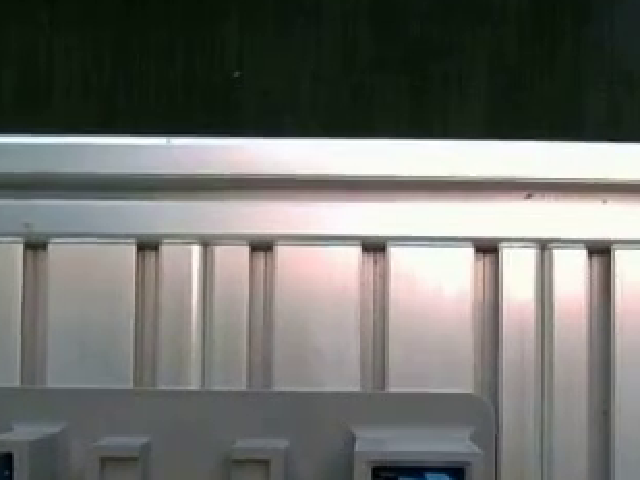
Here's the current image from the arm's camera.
Question: What distance separates the surface at (253, 383) from the camera?
A. 0.28 meters
B. 0.07 meters
C. 0.14 meters
Answer: A.

Question: which of the surface at (160, 27) and the surface at (514, 249) does the camera see from farther away
A. the surface at (160, 27)
B. the surface at (514, 249)
Answer: A.

Question: The surface at (166, 42): less than 3 meters from camera?
A. Yes
B. No
Answer: A.

